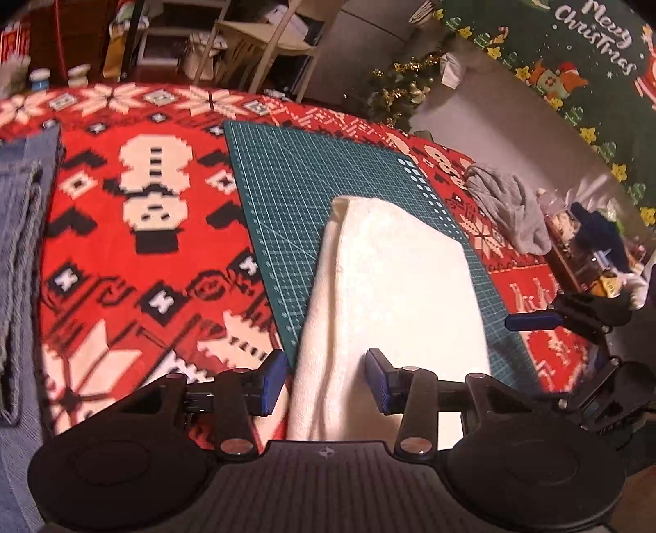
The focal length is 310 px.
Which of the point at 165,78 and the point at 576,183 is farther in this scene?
the point at 165,78

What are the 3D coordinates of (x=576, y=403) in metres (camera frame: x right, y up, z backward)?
(0.185, -0.087, -0.157)

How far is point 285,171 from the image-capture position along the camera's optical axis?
283 mm

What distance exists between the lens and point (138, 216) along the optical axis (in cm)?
18.4

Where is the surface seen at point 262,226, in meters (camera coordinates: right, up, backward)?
(-0.050, 0.046, -0.230)

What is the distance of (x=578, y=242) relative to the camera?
72.2 cm

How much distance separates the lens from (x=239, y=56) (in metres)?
1.188

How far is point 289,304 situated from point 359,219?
0.253 ft

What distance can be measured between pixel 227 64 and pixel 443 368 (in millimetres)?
1726

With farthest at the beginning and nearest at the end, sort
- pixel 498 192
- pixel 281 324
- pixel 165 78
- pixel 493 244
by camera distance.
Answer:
pixel 165 78 > pixel 498 192 > pixel 493 244 > pixel 281 324

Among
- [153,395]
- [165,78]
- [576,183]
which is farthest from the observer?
[165,78]

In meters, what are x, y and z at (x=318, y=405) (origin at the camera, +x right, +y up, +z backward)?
(-0.005, -0.064, -0.155)

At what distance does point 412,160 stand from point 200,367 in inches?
17.25

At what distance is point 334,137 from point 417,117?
4.779 ft

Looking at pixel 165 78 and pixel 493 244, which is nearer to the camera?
pixel 493 244

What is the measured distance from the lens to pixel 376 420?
0.507ft

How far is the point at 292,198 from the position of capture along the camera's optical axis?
265 mm

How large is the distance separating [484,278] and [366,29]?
1630 mm

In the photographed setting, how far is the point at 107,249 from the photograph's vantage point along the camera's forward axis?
16.1 centimetres

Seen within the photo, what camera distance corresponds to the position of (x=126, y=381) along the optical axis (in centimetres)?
13.0

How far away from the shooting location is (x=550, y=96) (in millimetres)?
757

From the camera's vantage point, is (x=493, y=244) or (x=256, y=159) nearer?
(x=256, y=159)

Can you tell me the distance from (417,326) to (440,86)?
5.486 feet
